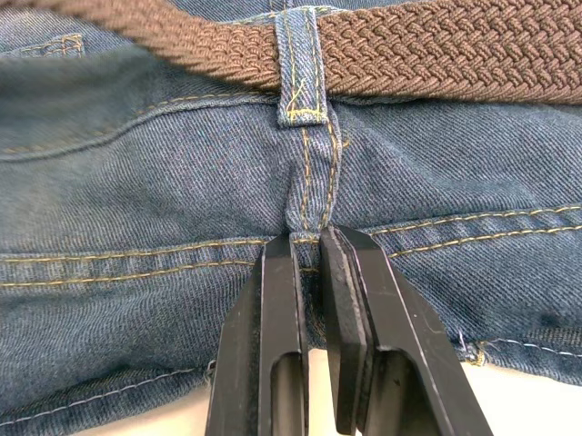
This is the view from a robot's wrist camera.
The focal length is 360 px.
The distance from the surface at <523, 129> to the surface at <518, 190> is 18 mm.
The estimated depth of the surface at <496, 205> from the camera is 99 mm.
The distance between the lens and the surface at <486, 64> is 102 mm.
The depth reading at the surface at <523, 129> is 102 mm.
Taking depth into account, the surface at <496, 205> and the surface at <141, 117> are 105 mm apart.
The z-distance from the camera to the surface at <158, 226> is 103 mm.
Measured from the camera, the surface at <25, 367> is 96 mm away.
